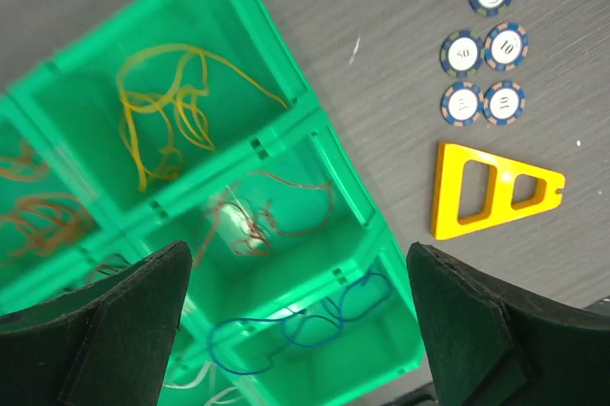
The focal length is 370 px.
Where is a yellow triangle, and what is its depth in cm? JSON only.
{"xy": [501, 211], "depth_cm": 36.3}
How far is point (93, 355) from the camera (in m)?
0.078
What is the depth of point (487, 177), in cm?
36.6
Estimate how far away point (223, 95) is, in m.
0.325
